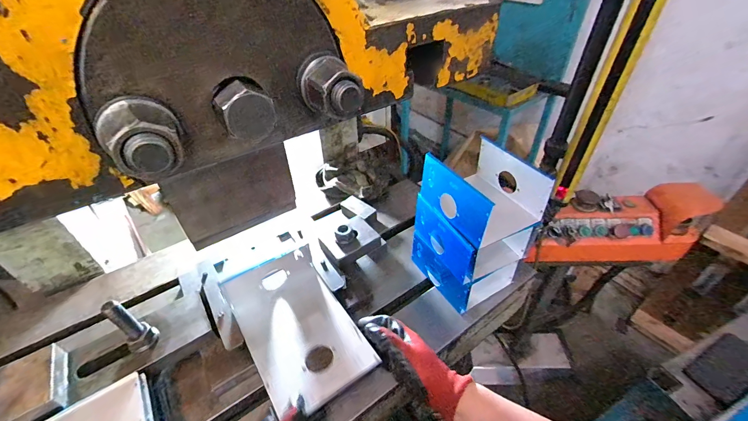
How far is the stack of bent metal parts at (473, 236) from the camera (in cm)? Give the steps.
Opposite edges: (513, 155), (447, 301)
Actual span ≈ 27.8 cm
Span in the image = sqrt((513 - 447)^2 + (301 - 155)^2) = 160 px
Focal length ≈ 330 px
Distance = focal length * actual span / span in the image = 330 * 27.8 / 160 = 57.3 cm
